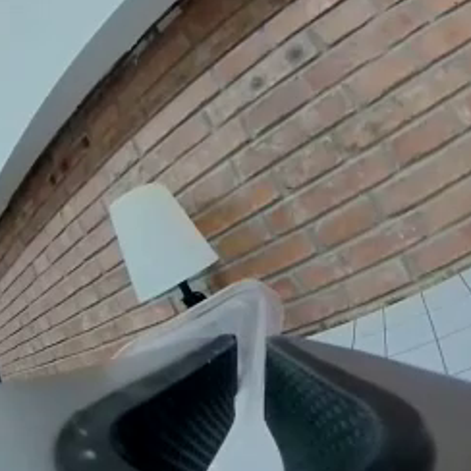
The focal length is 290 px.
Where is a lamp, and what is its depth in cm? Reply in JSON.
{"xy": [161, 244], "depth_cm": 45.8}
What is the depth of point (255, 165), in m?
0.536
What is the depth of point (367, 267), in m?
0.478
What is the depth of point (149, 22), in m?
0.525
